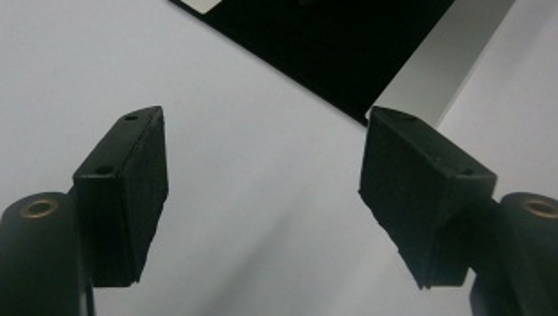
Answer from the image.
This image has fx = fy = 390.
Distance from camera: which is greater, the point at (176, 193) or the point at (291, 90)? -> Looks like the point at (291, 90).
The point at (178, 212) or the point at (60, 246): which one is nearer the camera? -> I'd say the point at (60, 246).
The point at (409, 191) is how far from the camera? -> Its depth is about 8.9 centimetres.
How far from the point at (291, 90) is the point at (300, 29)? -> 4.1 centimetres
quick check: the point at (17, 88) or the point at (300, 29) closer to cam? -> The point at (17, 88), I think.
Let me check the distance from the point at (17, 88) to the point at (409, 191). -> I'd say 17.9 centimetres.
